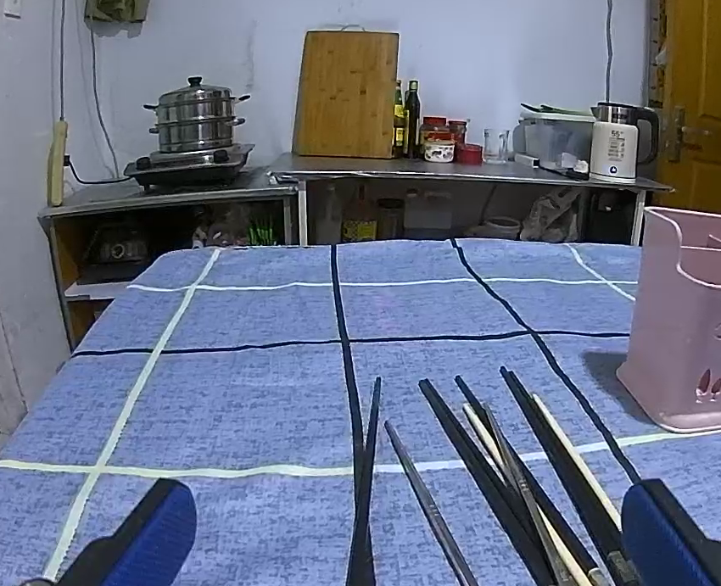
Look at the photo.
Seen from the camera, point (210,406) lies at a depth of 34 cm.
Between point (522,394) and point (378,491), the lens is nearest to point (378,491).
Along the camera's viewing axis, point (182,65) is 159 cm out.
In this photo, of point (631,536) and point (522,79), the more distant one is point (522,79).
Point (577,170) lies at roughly 146 cm from the camera.
From point (210,406) to point (631,536) it is 30 cm.
